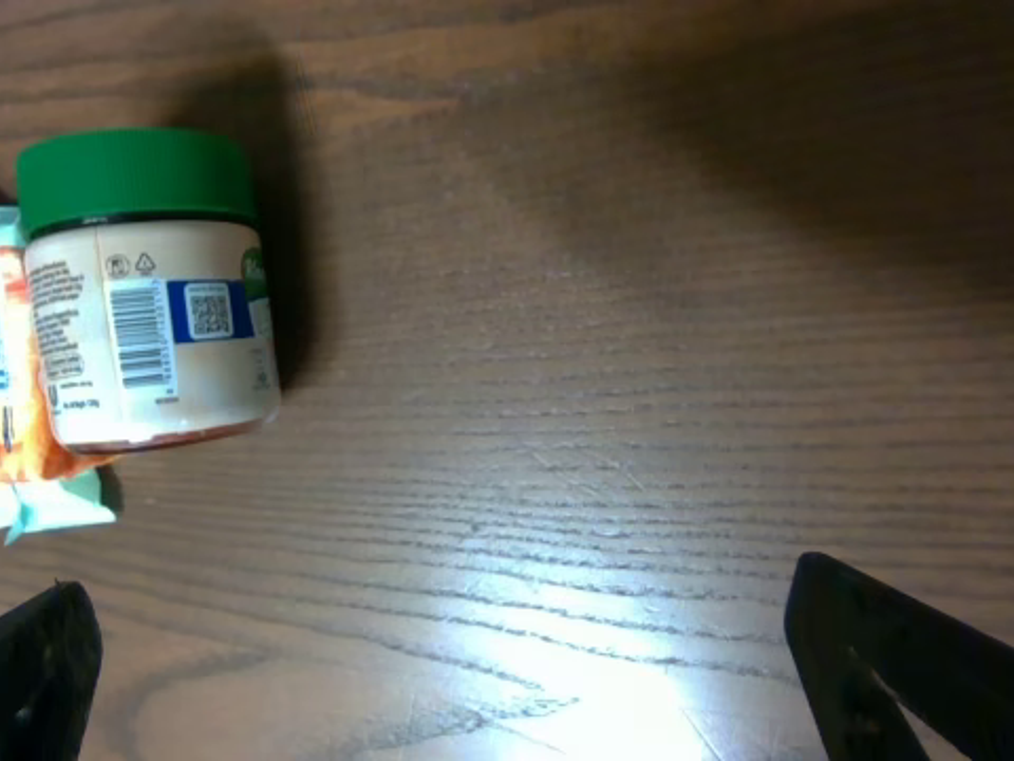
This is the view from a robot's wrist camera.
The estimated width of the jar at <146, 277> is 0.06 m.
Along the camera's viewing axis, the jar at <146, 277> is 0.18 m out.
